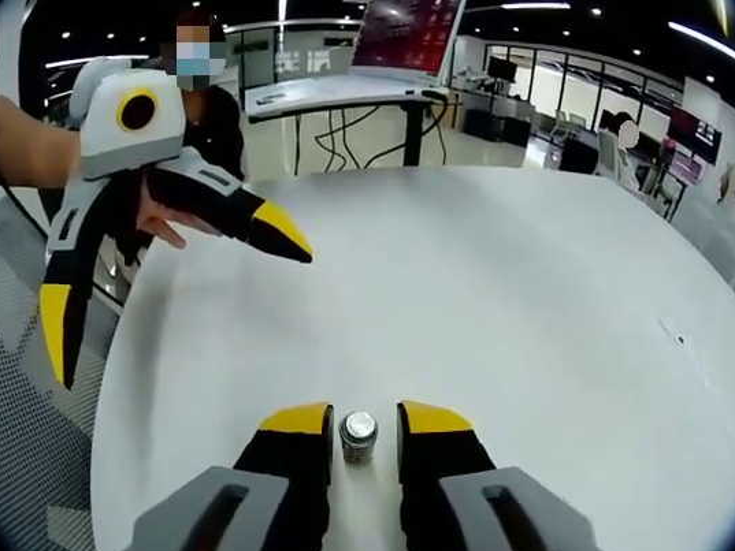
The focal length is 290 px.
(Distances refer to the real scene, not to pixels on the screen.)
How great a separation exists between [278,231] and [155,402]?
0.149m

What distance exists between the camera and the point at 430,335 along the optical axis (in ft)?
0.685

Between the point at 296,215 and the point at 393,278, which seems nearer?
the point at 393,278

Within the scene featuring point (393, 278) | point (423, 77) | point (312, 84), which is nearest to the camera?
point (393, 278)

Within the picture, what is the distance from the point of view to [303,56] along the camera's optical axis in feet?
13.496

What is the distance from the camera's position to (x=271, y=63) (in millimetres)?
4092

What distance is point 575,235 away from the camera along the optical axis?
35.0 centimetres

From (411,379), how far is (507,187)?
0.425 m

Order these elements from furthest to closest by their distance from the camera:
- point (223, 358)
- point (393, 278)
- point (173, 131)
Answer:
1. point (393, 278)
2. point (223, 358)
3. point (173, 131)

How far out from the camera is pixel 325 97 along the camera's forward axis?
286mm

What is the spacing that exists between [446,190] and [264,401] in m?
0.388

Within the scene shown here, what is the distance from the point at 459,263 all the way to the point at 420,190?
0.180 metres

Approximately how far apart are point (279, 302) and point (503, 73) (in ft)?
16.762

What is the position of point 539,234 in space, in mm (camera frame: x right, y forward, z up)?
(234, 341, 56)

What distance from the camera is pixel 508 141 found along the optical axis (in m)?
4.129

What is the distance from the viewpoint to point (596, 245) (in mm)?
335

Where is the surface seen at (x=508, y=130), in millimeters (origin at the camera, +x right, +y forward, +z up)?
(2380, 4019, 2431)

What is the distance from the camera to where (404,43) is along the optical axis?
35.4 centimetres

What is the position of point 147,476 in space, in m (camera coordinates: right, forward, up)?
(-0.133, 0.105, -0.123)

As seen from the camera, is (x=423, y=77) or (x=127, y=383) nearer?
(x=127, y=383)

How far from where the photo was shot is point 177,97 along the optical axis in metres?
0.126

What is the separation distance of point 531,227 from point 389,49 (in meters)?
0.380
